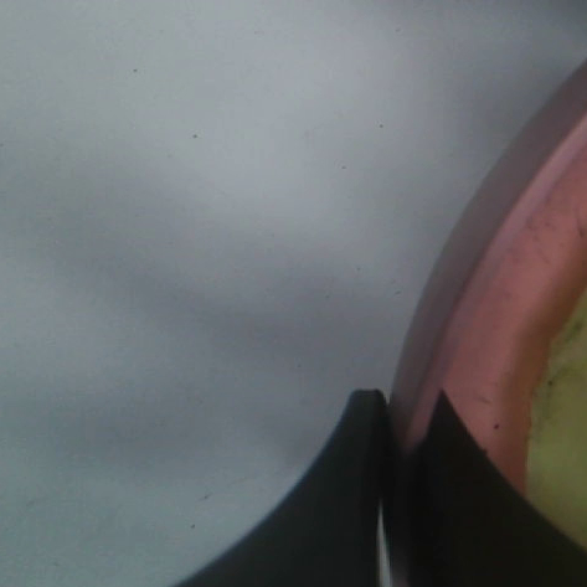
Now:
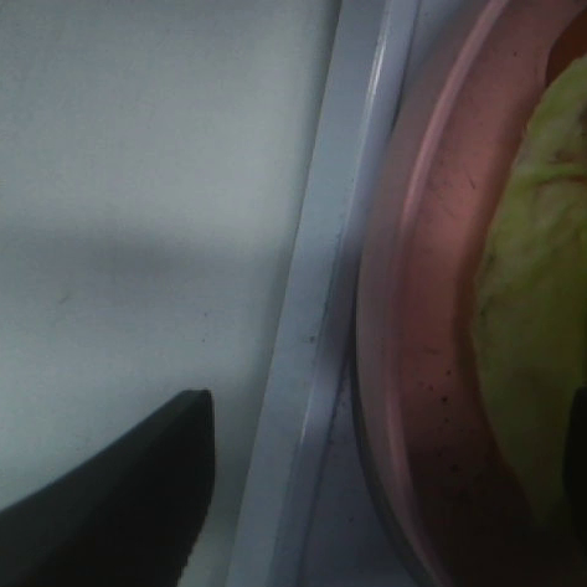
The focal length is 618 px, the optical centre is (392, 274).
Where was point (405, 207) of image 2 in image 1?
moved
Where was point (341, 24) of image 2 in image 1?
out of view
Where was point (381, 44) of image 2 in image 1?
out of view
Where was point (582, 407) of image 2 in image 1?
on the gripper
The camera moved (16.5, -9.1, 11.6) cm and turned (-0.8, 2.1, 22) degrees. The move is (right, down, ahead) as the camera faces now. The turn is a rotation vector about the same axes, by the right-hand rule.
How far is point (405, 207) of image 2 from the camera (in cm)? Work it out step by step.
Match in image 1: it moved, so can't triangulate
Depth ≈ 10.8 cm
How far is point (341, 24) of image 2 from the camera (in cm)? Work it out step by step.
Match in image 1: out of view, so can't triangulate
Depth ≈ 16.4 cm
